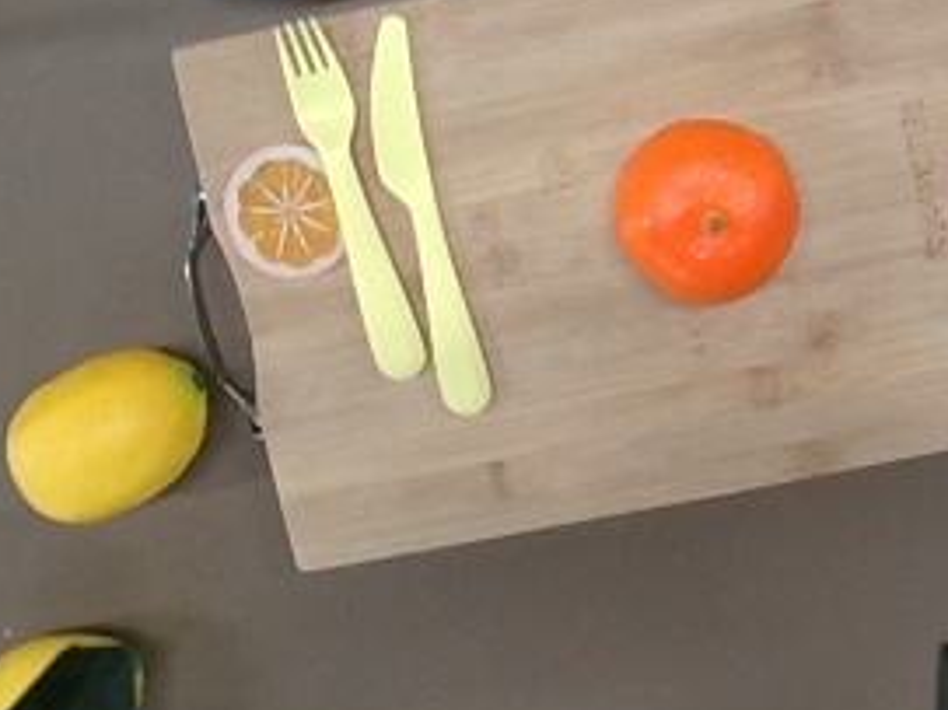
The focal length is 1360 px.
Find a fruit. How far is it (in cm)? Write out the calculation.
Position in the image: (704, 190)
Endpoints: (617, 211), (799, 211)
Size in the image = 799 - 617 = 182 px
True size ~ 7.2 cm
Distance = focal length * true size / size in the image = 1360 * 7.2 / 182 = 53.8 cm
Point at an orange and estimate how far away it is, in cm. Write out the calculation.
Position in the image: (278, 190)
Endpoints: (265, 148), (295, 277)
Size in the image = sqrt((295 - 265)**2 + (277 - 148)**2) = 132 px
True size ~ 5.7 cm
Distance = focal length * true size / size in the image = 1360 * 5.7 / 132 = 58.7 cm
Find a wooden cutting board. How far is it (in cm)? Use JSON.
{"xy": [806, 33], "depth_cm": 57.4}
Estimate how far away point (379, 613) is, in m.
0.617
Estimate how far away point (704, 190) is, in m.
0.526
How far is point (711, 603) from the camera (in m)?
0.617
